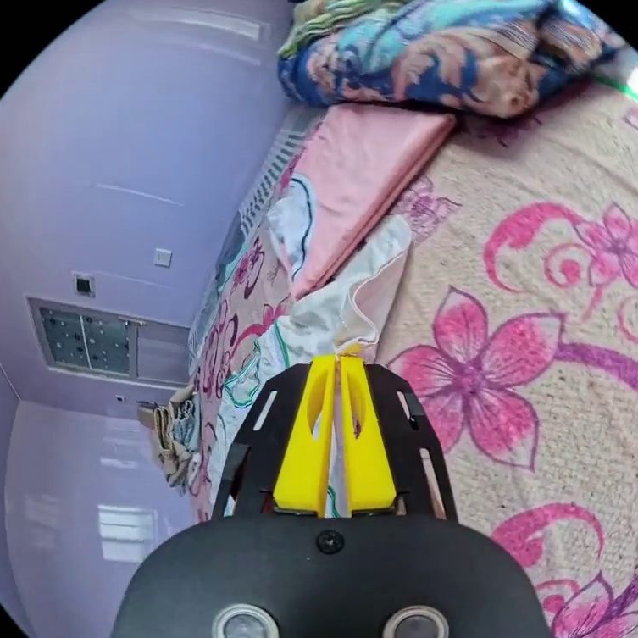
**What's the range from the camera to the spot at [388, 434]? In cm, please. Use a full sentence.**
The range from the camera to the spot at [388, 434] is 7.1cm.

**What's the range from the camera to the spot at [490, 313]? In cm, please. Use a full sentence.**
The range from the camera to the spot at [490, 313] is 13.7cm.

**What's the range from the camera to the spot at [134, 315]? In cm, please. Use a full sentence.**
The range from the camera to the spot at [134, 315] is 144.9cm.

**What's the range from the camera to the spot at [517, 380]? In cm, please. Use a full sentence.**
The range from the camera to the spot at [517, 380] is 11.0cm.

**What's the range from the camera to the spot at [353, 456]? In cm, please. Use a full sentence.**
The range from the camera to the spot at [353, 456] is 6.4cm.

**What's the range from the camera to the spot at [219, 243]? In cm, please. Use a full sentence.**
The range from the camera to the spot at [219, 243] is 132.1cm.

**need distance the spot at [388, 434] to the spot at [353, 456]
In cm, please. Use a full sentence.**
A straight line from the spot at [388, 434] to the spot at [353, 456] would be 1.5cm long.

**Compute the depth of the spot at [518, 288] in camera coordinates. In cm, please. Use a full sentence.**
From the look of it, the spot at [518, 288] is 12.4cm from the camera.

